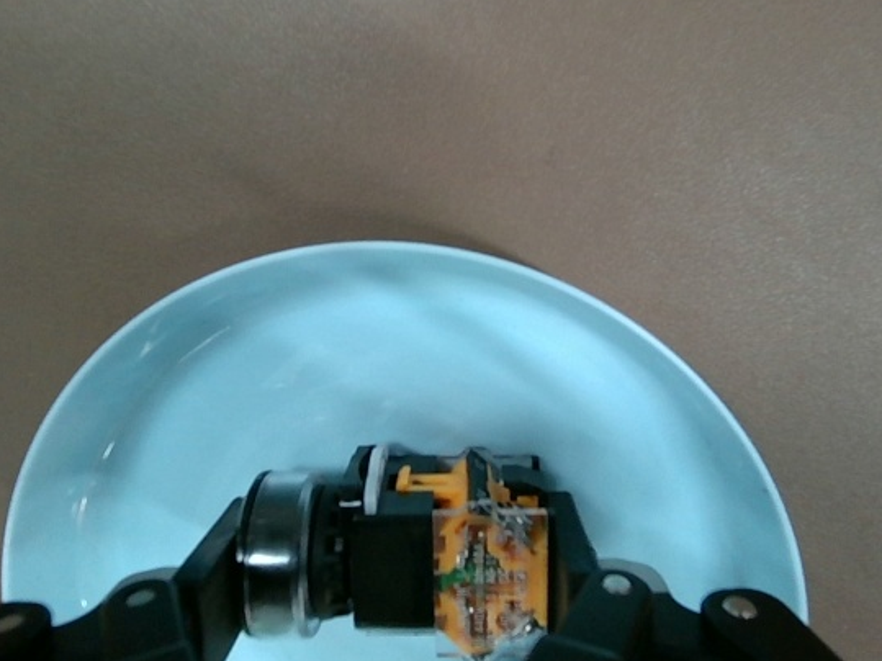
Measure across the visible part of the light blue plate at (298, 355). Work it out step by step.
Physical size ≈ 15.4 cm
Opposite edges: (39, 431), (740, 429)
Apparent size = √((740 − 39)² + (431 − 429)²) = 701 px
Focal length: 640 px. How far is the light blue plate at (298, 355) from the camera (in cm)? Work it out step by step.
Distance from the camera = focal length × physical size ÷ apparent size = 640 × 15.4 ÷ 701 = 14.1 cm
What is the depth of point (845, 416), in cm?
14.6
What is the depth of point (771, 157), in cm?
13.7
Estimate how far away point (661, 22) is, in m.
0.134
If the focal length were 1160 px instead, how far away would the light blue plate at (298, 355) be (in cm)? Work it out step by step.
Distance from the camera = focal length × physical size ÷ apparent size = 1160 × 15.4 ÷ 701 = 25.5 cm
